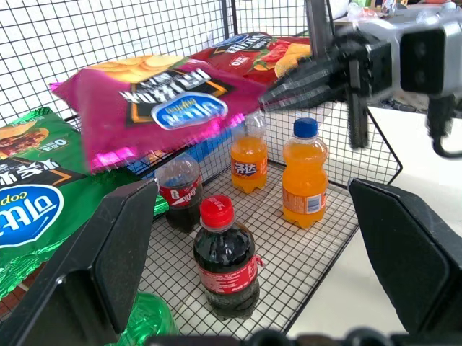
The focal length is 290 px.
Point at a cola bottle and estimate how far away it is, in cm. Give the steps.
Location: (227, 259)
Edges: (198, 267), (254, 248)
Size in the image = sqrt((254 - 198)^2 + (267 - 248)^2) = 59 px
True size: about 5.7 cm
Depth = focal length * true size / size in the image = 290 * 5.7 / 59 = 28.0 cm
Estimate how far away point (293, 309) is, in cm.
33.2
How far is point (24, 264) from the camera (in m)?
0.140
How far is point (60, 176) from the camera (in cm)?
19.4
